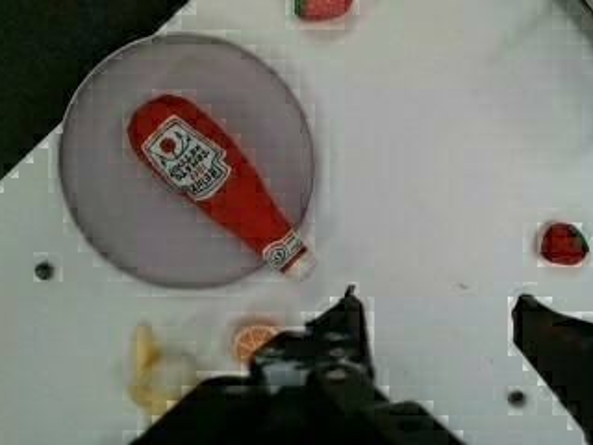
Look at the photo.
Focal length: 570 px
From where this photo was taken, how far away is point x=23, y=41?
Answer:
123.0cm
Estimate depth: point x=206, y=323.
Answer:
57.5cm
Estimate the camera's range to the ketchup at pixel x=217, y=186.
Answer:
51.7cm
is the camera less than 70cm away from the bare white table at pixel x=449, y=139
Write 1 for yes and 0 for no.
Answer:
1
